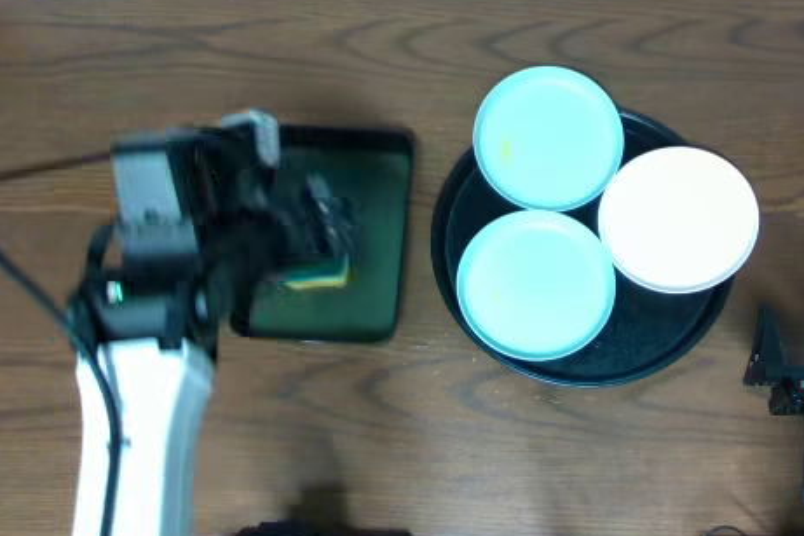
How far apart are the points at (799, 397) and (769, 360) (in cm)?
4.0
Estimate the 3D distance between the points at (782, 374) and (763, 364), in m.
0.021
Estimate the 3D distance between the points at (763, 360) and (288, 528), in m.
0.447
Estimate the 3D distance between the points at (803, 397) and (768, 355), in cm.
4.6
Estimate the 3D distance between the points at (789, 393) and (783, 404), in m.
0.027
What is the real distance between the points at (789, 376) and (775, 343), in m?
0.034
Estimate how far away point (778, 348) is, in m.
0.709
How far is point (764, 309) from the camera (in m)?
0.745
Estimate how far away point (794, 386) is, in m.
0.688
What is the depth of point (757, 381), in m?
0.720
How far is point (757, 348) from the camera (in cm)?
75.3
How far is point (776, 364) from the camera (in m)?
0.697
